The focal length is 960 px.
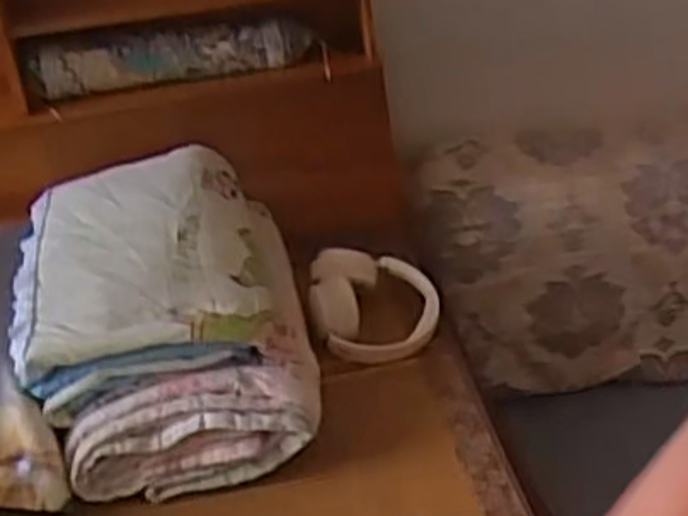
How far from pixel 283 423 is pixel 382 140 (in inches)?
24.21

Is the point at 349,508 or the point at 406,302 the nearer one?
the point at 349,508

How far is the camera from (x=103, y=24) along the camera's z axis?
1281 millimetres

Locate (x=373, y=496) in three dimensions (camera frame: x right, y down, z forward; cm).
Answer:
(3.5, 25.9, 106.2)

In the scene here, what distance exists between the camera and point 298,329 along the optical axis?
1.153 meters

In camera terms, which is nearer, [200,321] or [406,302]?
[200,321]

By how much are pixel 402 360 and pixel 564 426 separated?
1.533 ft

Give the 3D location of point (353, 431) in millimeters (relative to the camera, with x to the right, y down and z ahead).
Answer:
(13, 193, 1088)

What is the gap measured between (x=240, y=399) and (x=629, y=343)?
796 mm

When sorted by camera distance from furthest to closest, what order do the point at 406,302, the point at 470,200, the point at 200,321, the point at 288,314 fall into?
the point at 470,200 → the point at 406,302 → the point at 288,314 → the point at 200,321

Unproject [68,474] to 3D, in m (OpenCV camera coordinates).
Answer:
(-0.279, 0.220, 1.018)

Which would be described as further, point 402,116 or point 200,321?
point 402,116

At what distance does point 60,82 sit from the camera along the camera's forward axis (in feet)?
4.251

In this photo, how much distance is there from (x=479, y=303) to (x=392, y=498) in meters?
0.511

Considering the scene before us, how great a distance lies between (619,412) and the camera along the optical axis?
5.156 feet

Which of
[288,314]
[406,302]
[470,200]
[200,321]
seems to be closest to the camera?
[200,321]

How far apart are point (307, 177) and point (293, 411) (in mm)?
561

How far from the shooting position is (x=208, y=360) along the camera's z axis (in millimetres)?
1051

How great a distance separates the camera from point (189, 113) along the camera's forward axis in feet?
4.459

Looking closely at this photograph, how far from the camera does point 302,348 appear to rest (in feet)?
3.736

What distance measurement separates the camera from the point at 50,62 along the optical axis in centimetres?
128.2

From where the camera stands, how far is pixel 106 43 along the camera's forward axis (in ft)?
4.231

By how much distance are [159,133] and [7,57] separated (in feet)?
0.724
